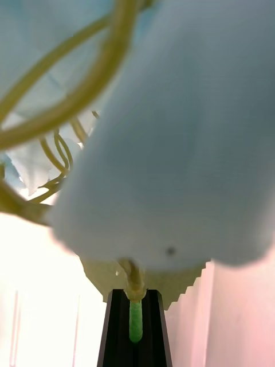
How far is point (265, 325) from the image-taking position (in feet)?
0.788

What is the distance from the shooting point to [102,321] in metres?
0.222

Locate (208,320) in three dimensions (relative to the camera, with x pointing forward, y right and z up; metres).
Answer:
(0.237, 0.077, -0.146)

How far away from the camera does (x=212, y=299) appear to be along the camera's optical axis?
23.7 centimetres

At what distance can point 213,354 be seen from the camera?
0.777ft

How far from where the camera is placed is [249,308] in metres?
0.239

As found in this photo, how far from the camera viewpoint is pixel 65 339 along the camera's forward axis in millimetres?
221

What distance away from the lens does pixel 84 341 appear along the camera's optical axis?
0.222 meters

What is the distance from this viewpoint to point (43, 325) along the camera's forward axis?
0.219 m

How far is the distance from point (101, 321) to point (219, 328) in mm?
126

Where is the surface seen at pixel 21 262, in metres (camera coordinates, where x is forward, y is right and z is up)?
(0.218, -0.112, -0.077)

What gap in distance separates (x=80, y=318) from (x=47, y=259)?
0.222 feet

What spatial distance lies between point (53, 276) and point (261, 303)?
220mm

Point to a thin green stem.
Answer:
(134,321)

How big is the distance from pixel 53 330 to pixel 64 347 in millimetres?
20
